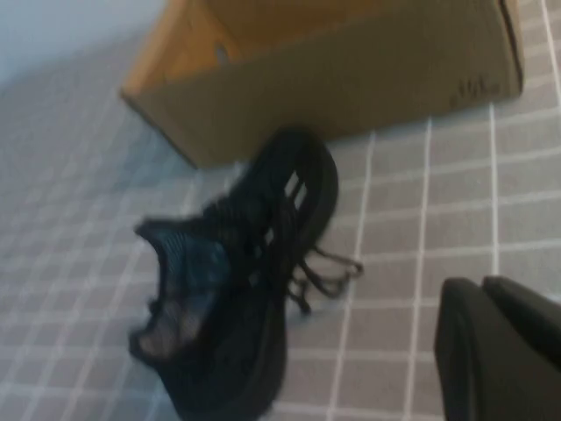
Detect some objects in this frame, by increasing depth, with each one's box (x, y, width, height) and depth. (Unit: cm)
- black shoe: [130, 130, 232, 291], 37.5 cm
- brown cardboard box: [122, 0, 401, 167], 44.3 cm

